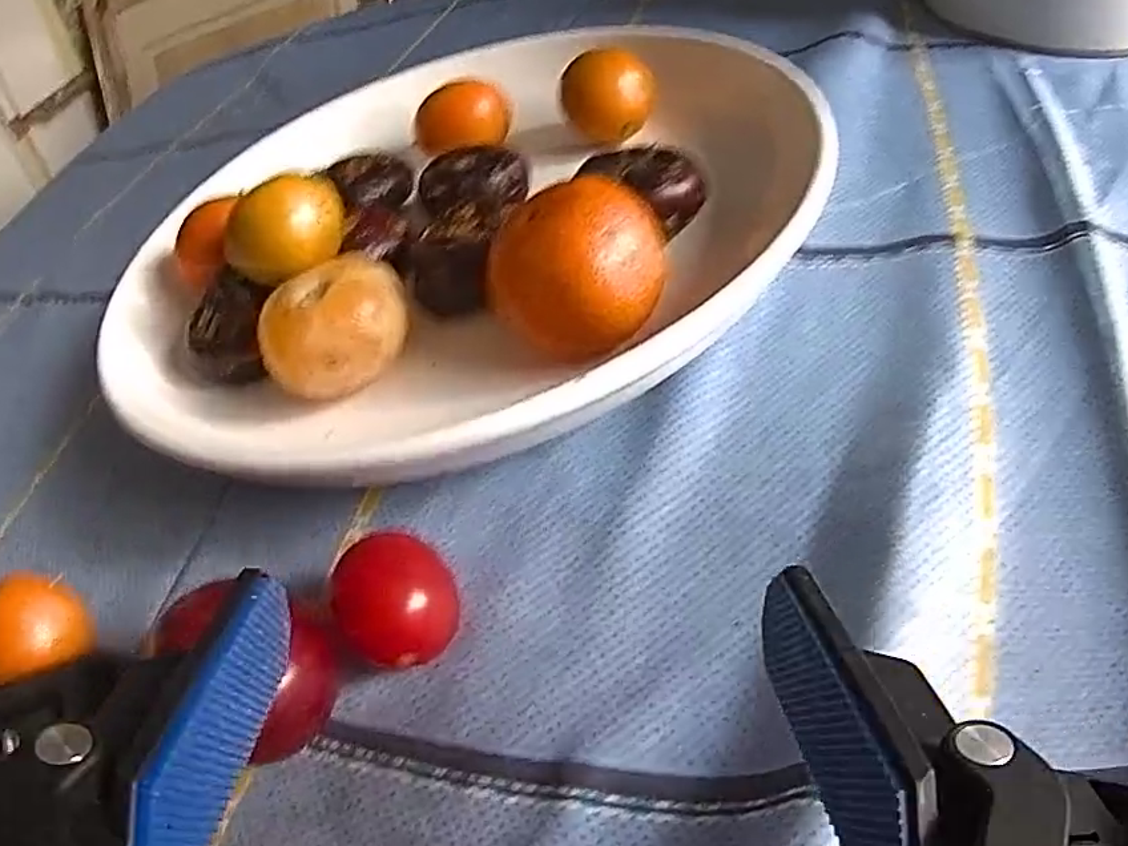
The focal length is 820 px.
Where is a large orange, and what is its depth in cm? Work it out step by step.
Location: (577, 258)
Edges: (524, 336), (637, 192)
Apparent size = √((637 - 524)² + (336 - 192)²) = 183 px
Actual size ≈ 4.7 cm
Distance = focal length · actual size / apparent size = 820 · 4.7 / 183 = 21.1 cm
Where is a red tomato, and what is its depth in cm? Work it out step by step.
Location: (393, 593)
Edges: (387, 531), (401, 667)
Apparent size = √((401 - 387)² + (667 - 531)²) = 137 px
Actual size ≈ 2.9 cm
Distance = focal length · actual size / apparent size = 820 · 2.9 / 137 = 17.4 cm
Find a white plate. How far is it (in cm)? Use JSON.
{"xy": [482, 371], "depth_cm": 22.9}
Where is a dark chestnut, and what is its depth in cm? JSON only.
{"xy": [667, 180], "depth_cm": 23.8}
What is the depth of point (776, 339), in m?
0.217
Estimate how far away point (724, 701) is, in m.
0.147
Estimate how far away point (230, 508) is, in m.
0.230
